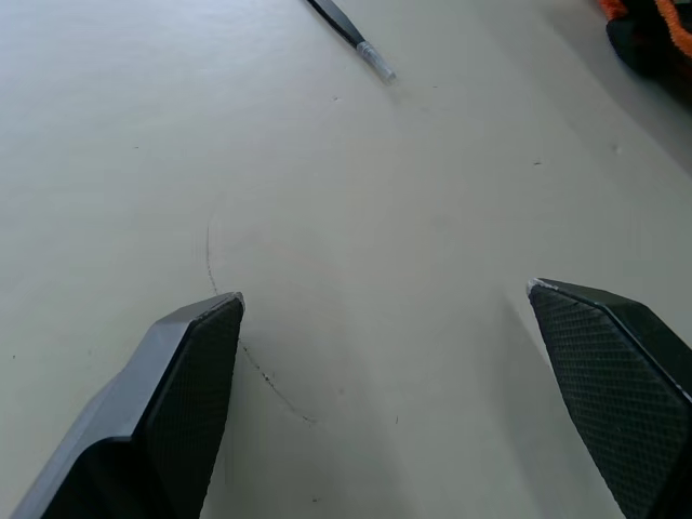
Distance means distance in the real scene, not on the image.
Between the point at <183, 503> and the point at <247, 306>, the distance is 49 mm.
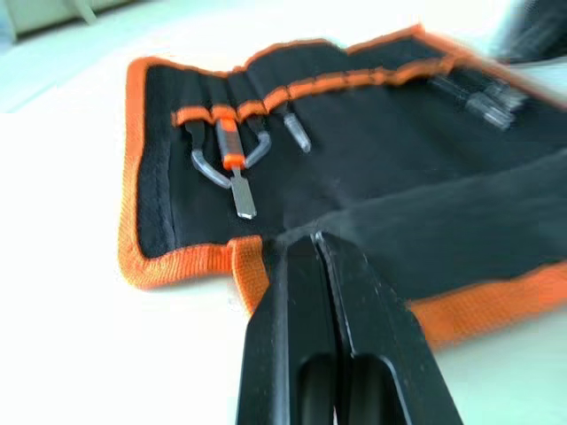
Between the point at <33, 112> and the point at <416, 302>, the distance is 239 mm.
